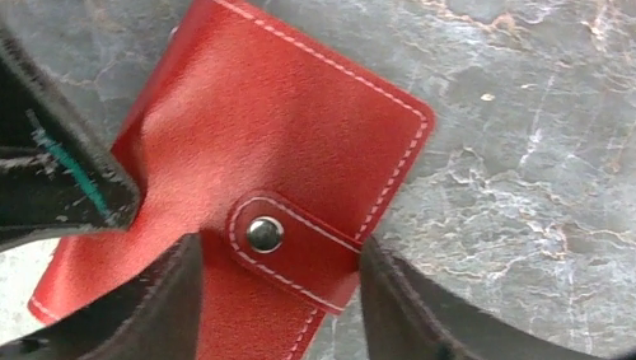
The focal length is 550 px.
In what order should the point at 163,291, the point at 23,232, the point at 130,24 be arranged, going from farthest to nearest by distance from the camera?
the point at 130,24, the point at 23,232, the point at 163,291

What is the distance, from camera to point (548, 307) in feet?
0.57

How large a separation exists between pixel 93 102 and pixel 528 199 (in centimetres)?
13.6

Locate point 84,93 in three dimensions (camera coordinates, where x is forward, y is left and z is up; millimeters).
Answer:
(164, 71, 26)

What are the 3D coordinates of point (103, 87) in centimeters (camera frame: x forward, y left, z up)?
(16.4, 6.6, 2.8)

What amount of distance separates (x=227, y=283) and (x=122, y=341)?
0.242 feet

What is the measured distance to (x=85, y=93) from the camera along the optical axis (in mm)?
164

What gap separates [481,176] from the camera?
0.17 m

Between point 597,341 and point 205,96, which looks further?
point 597,341

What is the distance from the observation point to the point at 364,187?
0.15m

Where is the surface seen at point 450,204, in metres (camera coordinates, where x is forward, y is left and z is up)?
(0.171, -0.040, -0.007)

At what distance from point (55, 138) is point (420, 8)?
0.11 meters

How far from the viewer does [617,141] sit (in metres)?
0.17

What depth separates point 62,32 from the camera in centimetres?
16.3

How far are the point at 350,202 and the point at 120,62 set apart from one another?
0.08 m

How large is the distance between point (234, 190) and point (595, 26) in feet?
0.39

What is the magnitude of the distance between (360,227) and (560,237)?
6.6cm

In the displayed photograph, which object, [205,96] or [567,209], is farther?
[567,209]

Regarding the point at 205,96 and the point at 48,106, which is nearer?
the point at 48,106

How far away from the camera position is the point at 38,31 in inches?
6.40

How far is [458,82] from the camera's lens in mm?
169

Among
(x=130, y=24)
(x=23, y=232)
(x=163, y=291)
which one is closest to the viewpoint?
(x=163, y=291)

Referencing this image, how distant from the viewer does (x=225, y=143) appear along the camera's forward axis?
5.80 inches
